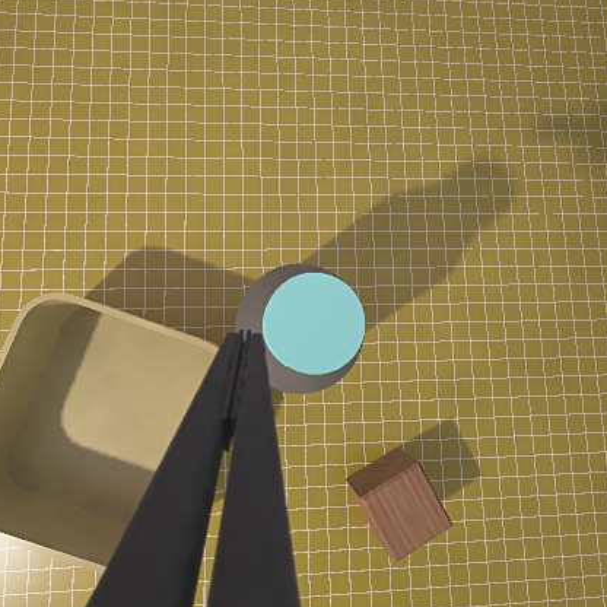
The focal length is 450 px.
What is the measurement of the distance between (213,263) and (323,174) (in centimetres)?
8.1

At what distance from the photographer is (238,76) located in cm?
25.6

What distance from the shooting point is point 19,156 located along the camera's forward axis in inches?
9.26

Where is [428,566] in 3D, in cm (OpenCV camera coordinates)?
(6.4, 13.6, 24.5)

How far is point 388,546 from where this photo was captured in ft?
0.691

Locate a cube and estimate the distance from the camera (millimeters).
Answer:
(399, 504), 213 millimeters

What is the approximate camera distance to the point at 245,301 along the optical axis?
0.163m

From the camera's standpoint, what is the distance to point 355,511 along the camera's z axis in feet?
0.795

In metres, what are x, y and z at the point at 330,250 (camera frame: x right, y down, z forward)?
(0.014, -0.030, 0.253)

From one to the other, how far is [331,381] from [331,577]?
0.134 m

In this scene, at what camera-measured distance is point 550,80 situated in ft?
0.925

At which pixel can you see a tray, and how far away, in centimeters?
(72,428), 22.4 centimeters

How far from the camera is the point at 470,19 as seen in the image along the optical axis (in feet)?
0.915

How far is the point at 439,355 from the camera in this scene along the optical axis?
0.256 meters

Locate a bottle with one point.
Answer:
(304, 326)
